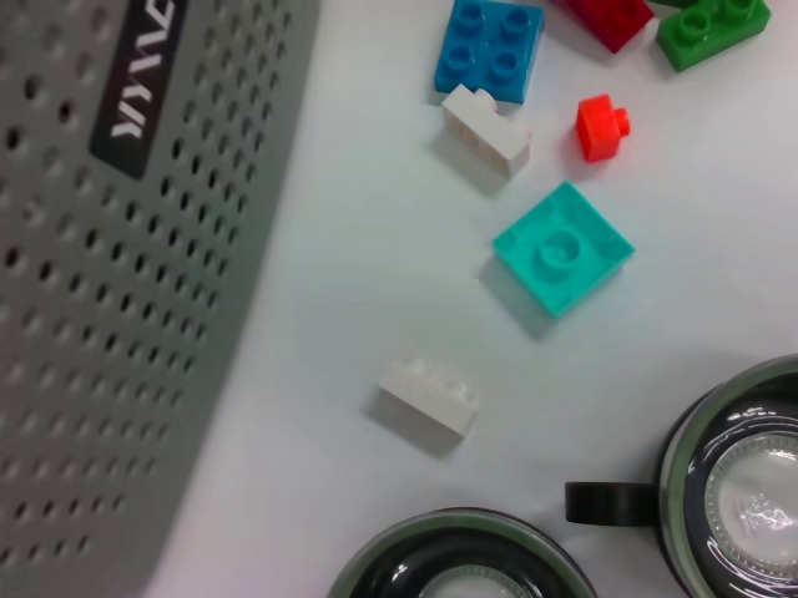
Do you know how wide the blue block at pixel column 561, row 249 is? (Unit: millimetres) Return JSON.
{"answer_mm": 32}
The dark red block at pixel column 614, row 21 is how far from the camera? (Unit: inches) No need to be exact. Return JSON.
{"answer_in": 10}
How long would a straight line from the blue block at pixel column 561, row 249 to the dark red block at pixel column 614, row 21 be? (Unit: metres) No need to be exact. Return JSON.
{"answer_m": 0.08}
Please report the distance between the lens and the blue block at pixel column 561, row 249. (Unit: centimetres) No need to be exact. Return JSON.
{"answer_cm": 24}
